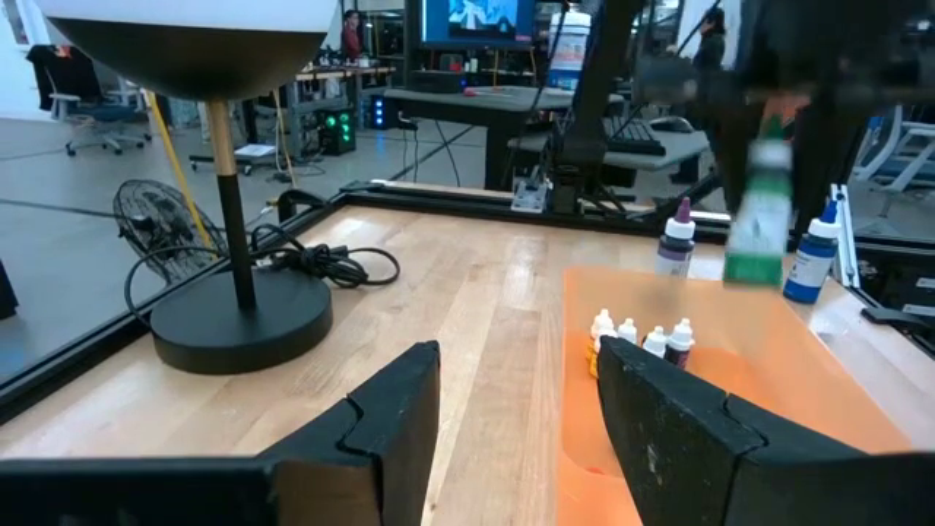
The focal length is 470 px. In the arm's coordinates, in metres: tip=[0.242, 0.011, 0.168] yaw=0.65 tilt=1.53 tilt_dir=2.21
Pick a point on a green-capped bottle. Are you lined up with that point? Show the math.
Green-capped bottle: at (757, 238)
Going straight down, the gripper lands: below the picture
Gap right in the picture ~ 0.180 m
Gap up in the picture ~ 0.199 m
Picture right, in the arm's axes = (cos(yaw), sin(yaw)) = (cos(0.65), sin(0.65)) = (0.796, 0.605)
Picture up, in the arm's axes = (-sin(yaw), cos(yaw)) = (-0.605, 0.796)
Move = gap right * picture right + gap up * picture up = 0.180 * (0.796, 0.605) + 0.199 * (-0.605, 0.796) = (0.023, 0.267) m
Target = tip + move = (0.242, 0.011) + (0.023, 0.267) = (0.265, 0.278) m
Distance to move = sqrt(0.023**2 + 0.267**2) = 0.268 m
Lined up (within 0.02 m)? 0.268 >= 0.02, so no
